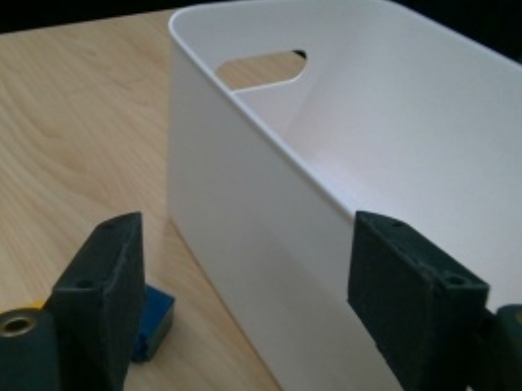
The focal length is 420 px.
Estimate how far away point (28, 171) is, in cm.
34.3
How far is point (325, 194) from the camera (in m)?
0.143
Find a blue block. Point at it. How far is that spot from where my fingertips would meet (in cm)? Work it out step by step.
Where the fingertips would meet: at (245, 237), depth ≈ 11.2 cm
Blue block: at (153, 320), depth ≈ 23.1 cm
Ahead = object depth - fingertip depth = 23.1 - 11.2 = 11.9 cm
Right of the fingertips ≈ -4.1 cm
Down from the fingertips ≈ 5.2 cm
Total distance = sqrt(ahead^2 + right^2 + down^2) = sqrt(11.9^2 + (-4.1)^2 + 5.2^2) = 13.6 cm
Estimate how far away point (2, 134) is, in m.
0.372
